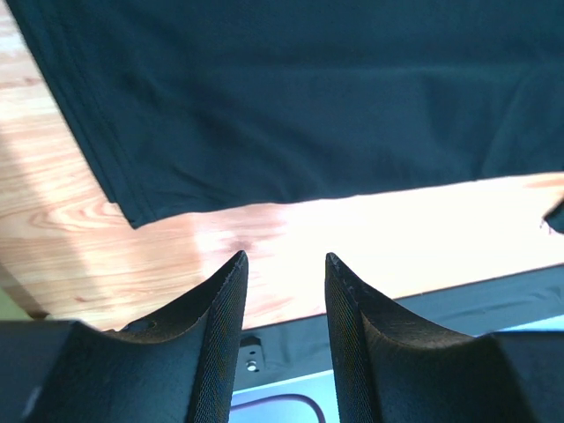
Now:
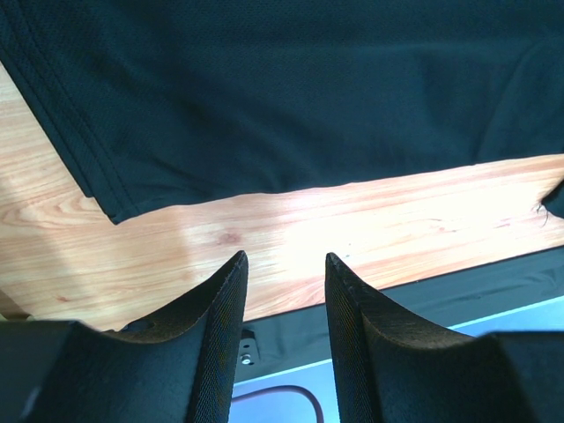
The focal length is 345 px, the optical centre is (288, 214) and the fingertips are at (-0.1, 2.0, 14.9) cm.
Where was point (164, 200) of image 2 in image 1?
[181, 207]
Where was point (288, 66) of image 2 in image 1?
[300, 86]
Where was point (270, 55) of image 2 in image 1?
[284, 76]
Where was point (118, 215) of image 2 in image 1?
[137, 220]
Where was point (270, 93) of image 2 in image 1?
[283, 110]
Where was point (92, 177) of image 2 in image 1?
[116, 184]
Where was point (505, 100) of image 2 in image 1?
[506, 120]
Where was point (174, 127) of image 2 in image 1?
[193, 139]
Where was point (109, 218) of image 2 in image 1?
[129, 223]
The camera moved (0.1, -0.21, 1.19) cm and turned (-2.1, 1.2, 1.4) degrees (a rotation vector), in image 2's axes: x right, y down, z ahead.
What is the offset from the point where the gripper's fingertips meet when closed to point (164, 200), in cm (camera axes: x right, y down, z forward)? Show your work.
Match in image 1: (181, 207)
Lens distortion: small
Without the rotation = (181, 207) rotated by (2.1, -1.2, -1.4) degrees = (173, 197)
Disparity in x = 173 − 164 = 9 px, too small to triangulate
Depth by eye ≈ 21.0 cm
Right of the camera = (x − centre x) × depth ÷ focal length = (164 − 288) × 21.0 ÷ 345 = -7.5 cm
Down from the camera = (y − centre y) × depth ÷ focal length = (200 − 214) × 21.0 ÷ 345 = -0.9 cm
Offset = (right, down, depth) − fingertips = (-7.5, -0.9, 21.0) − (-0.1, 2.0, 14.9) = (-7.4, -2.9, 6.1) cm
If I closed now, would that point be between the fingertips? no
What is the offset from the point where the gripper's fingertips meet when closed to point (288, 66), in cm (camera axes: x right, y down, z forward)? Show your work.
Match in image 1: (300, 86)
Lens distortion: small
Without the rotation = (300, 86) rotated by (2.1, -1.2, -1.4) degrees = (290, 71)
Disparity in y = 71 − 66 = 5 px, too small to triangulate
Depth by eye ≈ 17.4 cm
Right of the camera = (x − centre x) × depth ÷ focal length = (288 − 288) × 17.4 ÷ 345 = 0.0 cm
Down from the camera = (y − centre y) × depth ÷ focal length = (66 − 214) × 17.4 ÷ 345 = -7.5 cm
Offset = (right, down, depth) − fingertips = (0.0, -7.5, 17.4) − (-0.1, 2.0, 14.9) = (0.1, -9.5, 2.5) cm
If I closed now, would that point be between the fingertips? no
